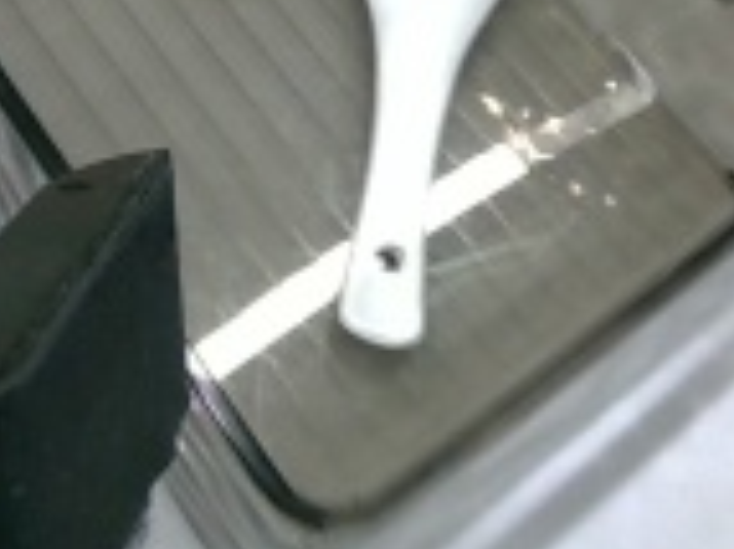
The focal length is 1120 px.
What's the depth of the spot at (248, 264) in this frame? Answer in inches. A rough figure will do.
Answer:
9 in
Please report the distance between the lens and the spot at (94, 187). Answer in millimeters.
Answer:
94 mm
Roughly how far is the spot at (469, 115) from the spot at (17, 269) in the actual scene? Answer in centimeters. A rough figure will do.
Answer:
19 cm
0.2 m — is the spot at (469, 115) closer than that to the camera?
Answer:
no
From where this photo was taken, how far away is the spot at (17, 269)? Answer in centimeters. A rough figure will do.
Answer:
8 cm
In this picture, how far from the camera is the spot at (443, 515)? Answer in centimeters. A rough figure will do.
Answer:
22 cm
